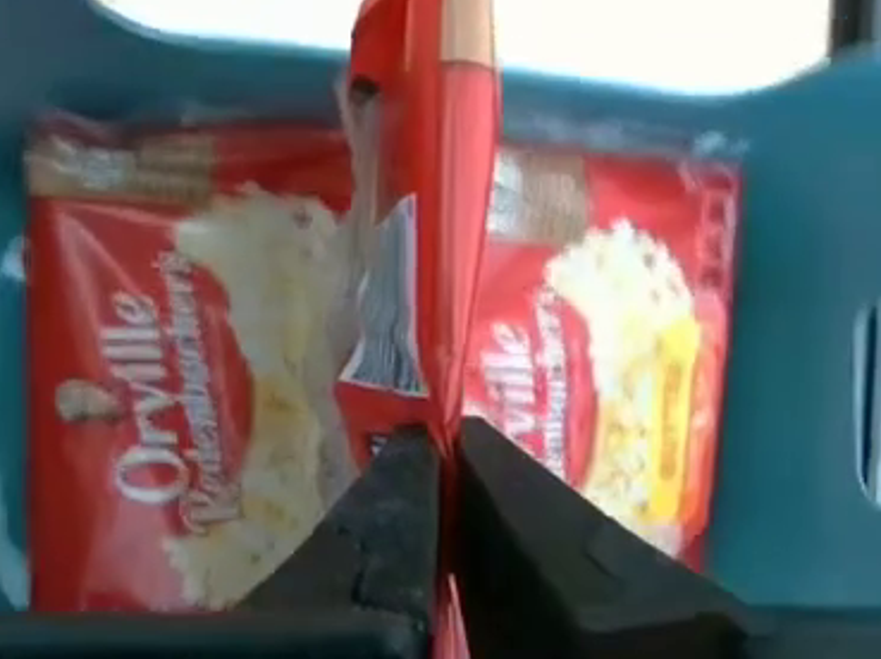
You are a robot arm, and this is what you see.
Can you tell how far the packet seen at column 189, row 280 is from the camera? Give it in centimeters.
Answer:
18.0 cm.
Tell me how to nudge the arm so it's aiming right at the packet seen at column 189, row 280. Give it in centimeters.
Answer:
4.8 cm left, 0.1 cm up.
